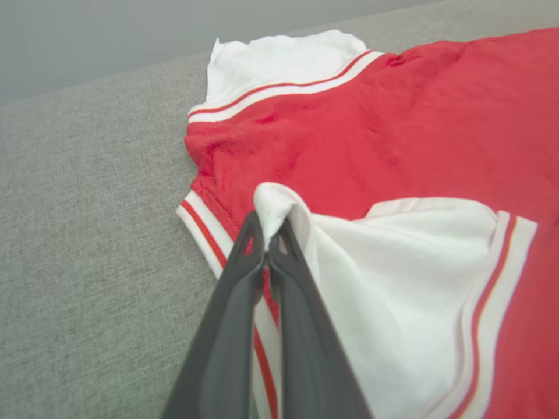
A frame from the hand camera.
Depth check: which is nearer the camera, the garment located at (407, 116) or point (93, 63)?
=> the garment located at (407, 116)
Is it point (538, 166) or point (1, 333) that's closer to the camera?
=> point (1, 333)
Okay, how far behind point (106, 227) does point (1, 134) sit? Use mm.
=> about 44 millimeters
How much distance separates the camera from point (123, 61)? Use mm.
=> about 421 millimeters
